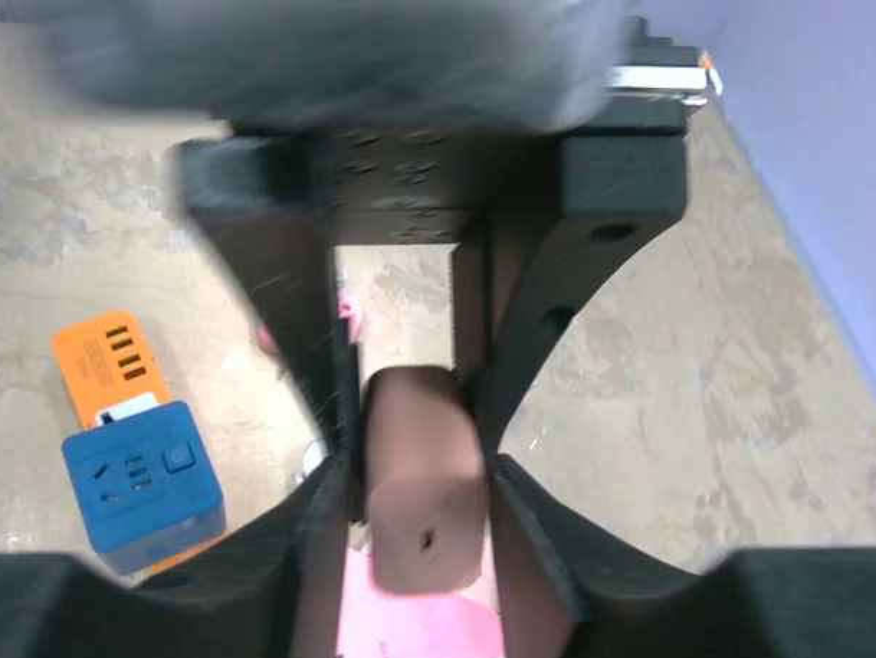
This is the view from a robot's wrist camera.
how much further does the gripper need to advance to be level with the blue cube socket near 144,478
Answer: ~2.9 inches
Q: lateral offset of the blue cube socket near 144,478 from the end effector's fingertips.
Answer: left by 5.1 inches
